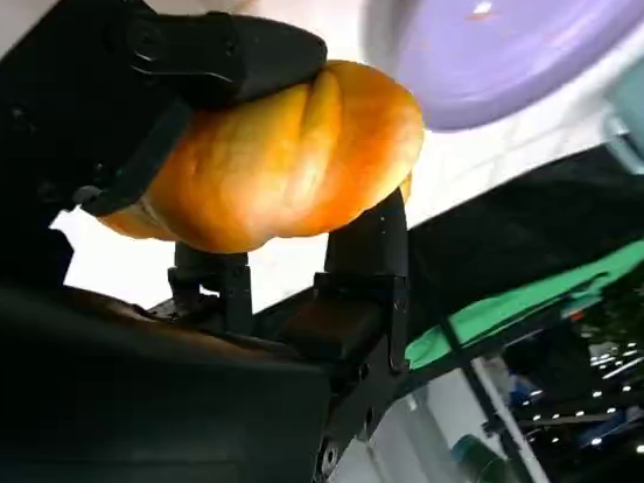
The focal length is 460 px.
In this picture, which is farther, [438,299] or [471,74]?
[438,299]

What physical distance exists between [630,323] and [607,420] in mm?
2971

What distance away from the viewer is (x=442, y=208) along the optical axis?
514 millimetres

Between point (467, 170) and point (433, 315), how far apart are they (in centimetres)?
40.7

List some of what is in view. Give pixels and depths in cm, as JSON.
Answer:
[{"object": "green cloth strip", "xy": [525, 305], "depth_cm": 89.9}]

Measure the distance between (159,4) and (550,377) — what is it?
3.12m

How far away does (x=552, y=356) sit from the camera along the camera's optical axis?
2.73 metres

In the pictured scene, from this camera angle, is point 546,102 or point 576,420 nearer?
point 546,102

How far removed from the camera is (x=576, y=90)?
1.297 feet

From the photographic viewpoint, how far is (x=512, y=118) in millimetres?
388

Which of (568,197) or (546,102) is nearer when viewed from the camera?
(546,102)

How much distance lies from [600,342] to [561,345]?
1.03 m

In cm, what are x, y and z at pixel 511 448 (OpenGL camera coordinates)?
(30.0, -32.9, -69.8)

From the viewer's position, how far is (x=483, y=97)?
30.5cm

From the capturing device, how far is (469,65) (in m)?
0.28

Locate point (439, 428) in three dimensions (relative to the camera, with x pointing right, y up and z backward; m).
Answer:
(0.423, -0.677, -1.608)

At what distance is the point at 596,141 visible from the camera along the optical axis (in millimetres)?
537

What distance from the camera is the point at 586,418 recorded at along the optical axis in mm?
5622
